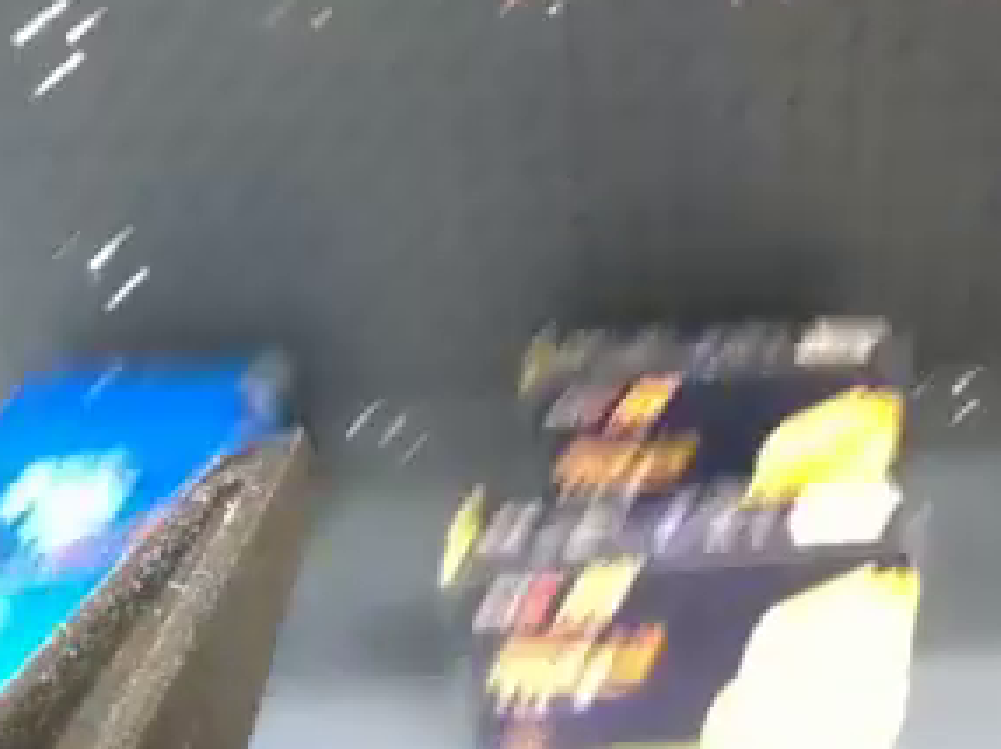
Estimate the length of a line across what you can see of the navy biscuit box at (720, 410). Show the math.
Actual span ≈ 15.9 cm
Edges: (538, 421), (902, 400)
Span in the image = √((902 − 538)² + (421 − 400)²) = 365 px
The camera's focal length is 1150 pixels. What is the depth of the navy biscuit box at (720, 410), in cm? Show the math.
Distance from the camera = focal length × actual span ÷ span in the image = 1150 × 15.9 ÷ 365 = 50.1 cm
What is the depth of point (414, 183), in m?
0.569
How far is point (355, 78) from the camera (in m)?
0.539
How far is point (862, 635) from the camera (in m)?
0.413
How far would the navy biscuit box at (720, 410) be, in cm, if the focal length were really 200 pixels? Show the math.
Distance from the camera = focal length × actual span ÷ span in the image = 200 × 15.9 ÷ 365 = 8.7 cm
